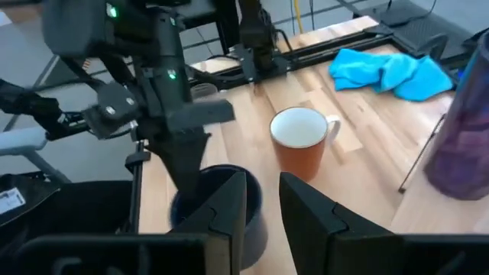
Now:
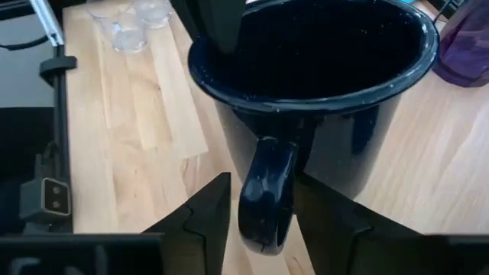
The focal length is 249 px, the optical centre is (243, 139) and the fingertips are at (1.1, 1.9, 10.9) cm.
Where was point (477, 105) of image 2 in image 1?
[476, 215]
